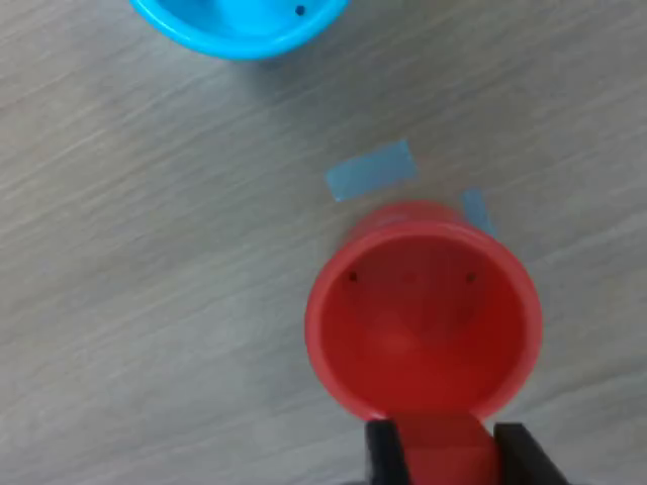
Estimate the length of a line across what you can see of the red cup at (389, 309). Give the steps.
Actual size ~ 9.3 cm
Endpoints: (306, 311), (540, 308)
Size in pixels = sqrt((540 - 306)**2 + (311 - 308)**2) = 234 px
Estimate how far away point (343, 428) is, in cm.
35.2
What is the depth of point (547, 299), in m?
0.319
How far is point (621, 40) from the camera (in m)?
0.280
